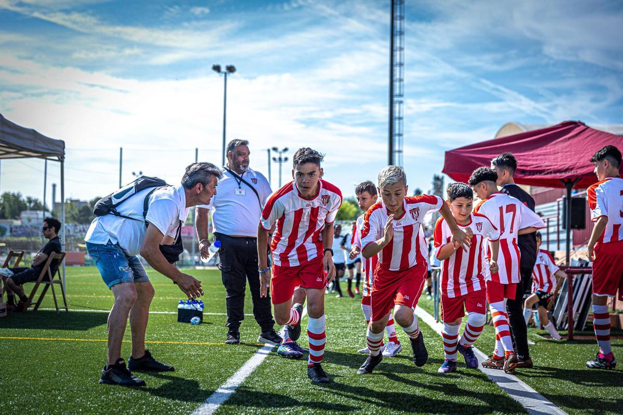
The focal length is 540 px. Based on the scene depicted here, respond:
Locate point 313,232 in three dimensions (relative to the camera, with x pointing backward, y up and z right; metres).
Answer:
(-4.76, -0.22, 0.02)

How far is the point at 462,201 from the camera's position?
4.95 metres

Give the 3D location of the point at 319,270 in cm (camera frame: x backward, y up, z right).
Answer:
(-464, -54, 7)

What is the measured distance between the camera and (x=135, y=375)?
14.4 feet

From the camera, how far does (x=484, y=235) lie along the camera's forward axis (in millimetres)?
4973

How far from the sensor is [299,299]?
216 inches

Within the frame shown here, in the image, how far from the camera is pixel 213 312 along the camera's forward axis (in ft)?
30.7

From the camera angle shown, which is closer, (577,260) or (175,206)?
(175,206)

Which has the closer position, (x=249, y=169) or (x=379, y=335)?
(x=379, y=335)

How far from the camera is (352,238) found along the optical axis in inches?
272

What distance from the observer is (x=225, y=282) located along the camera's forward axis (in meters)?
6.31

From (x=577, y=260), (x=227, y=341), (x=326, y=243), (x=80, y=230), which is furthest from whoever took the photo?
(x=80, y=230)

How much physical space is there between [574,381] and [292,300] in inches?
101

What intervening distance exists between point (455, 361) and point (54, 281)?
681 centimetres

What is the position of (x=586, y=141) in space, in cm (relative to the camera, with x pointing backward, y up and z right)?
(-796, 97, 407)

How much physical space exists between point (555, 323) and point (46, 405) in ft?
23.5

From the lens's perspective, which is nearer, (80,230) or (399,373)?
(399,373)

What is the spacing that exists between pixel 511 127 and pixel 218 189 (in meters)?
35.1

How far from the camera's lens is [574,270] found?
6930 mm

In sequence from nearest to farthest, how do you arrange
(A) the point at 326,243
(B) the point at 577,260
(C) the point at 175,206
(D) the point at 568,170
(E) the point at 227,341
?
(C) the point at 175,206, (A) the point at 326,243, (E) the point at 227,341, (D) the point at 568,170, (B) the point at 577,260

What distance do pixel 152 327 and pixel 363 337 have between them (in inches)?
111

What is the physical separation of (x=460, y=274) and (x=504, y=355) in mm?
840

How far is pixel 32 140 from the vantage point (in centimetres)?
985
